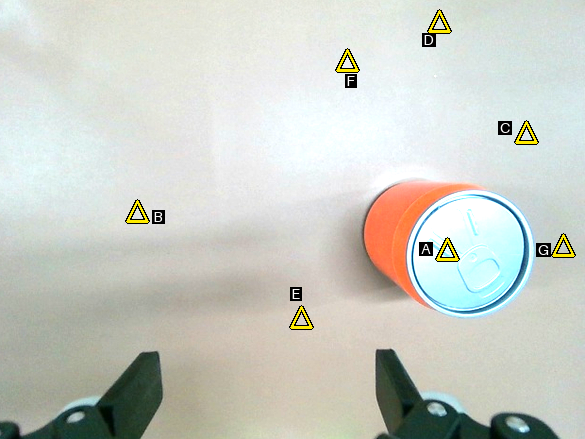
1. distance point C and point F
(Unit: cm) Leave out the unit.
34.3
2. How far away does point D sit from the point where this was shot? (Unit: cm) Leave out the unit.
61.4
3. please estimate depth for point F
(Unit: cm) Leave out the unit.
61.8
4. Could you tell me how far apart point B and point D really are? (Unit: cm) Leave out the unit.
61.1
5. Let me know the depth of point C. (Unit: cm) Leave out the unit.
64.2
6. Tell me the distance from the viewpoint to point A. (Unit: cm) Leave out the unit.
45.7
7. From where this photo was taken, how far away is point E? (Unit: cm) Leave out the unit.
67.4
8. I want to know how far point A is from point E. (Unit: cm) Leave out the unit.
31.6
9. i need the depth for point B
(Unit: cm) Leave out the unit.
63.9
